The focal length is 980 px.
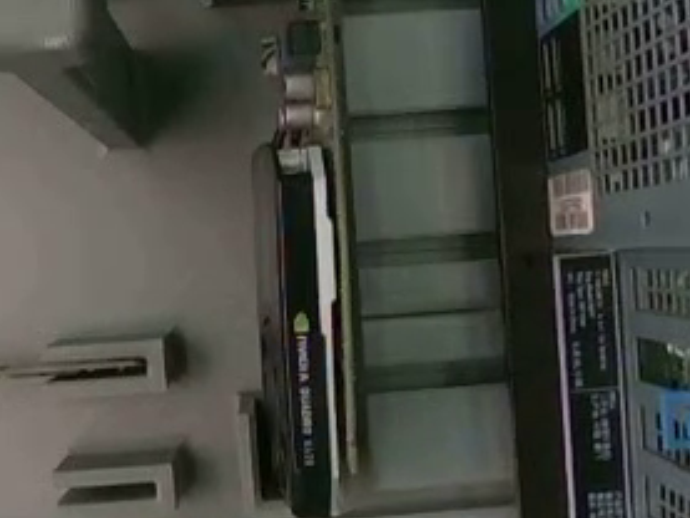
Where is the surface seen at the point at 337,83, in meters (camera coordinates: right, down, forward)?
(-0.002, -0.045, 0.252)

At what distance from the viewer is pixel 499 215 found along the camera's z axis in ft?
0.984

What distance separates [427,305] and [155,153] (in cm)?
9.7

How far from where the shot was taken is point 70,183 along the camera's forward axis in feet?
0.977

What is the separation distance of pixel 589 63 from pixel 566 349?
88mm

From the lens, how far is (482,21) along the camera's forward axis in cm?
30.0

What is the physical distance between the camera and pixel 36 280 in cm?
29.7

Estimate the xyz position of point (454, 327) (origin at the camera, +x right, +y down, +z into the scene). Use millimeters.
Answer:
(34, 22, 314)

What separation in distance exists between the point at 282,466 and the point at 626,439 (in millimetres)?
112

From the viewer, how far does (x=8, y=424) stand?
0.296m

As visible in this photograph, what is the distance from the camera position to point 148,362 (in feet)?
0.911

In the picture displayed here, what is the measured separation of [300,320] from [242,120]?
0.311ft

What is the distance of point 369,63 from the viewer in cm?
31.2

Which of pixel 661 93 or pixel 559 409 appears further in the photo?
pixel 559 409

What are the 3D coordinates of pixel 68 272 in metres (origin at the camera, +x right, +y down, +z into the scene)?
(-0.085, 0.004, 0.298)

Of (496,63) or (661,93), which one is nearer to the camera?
(661,93)

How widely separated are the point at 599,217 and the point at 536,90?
56mm

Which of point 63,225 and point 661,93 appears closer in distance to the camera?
point 661,93

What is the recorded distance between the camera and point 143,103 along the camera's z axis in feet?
0.972

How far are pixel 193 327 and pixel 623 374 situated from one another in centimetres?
13.0

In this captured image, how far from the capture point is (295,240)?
0.228m
